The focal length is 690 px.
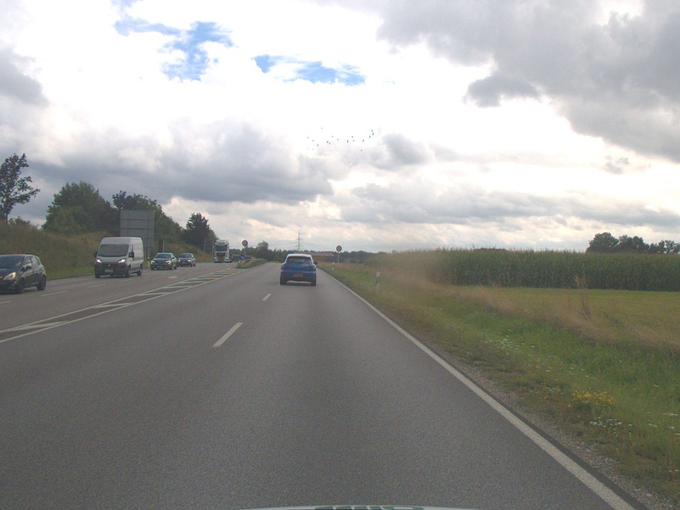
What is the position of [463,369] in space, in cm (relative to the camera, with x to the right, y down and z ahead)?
(174, 153, 968)

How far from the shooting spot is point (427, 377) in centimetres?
900

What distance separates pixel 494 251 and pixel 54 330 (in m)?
37.9

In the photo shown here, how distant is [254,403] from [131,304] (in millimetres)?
14830

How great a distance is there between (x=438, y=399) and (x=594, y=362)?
17.2 ft

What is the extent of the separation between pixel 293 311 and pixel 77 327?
6.25m

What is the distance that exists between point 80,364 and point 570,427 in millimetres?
6565

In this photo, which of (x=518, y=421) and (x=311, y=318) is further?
(x=311, y=318)

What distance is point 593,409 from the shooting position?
7.15 metres

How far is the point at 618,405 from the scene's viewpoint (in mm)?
7268

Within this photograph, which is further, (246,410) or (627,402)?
(627,402)

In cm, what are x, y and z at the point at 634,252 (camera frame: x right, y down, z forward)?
(2205, -19, 5165)

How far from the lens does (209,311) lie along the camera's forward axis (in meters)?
18.6

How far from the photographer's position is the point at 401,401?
7.41 metres

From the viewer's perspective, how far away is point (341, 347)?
11668 mm

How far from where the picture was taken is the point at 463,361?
35.1 ft

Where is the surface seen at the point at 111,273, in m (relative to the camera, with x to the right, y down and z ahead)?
(-13.94, 1.05, 41.78)

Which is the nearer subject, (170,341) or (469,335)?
(170,341)

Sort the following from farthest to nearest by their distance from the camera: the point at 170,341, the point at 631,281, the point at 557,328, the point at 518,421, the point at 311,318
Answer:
the point at 631,281 > the point at 311,318 > the point at 557,328 > the point at 170,341 > the point at 518,421

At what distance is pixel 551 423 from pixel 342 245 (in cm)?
6855

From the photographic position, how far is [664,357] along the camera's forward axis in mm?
10820

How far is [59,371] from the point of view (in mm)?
8920

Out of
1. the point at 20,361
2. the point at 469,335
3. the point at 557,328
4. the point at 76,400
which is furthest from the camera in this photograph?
the point at 557,328
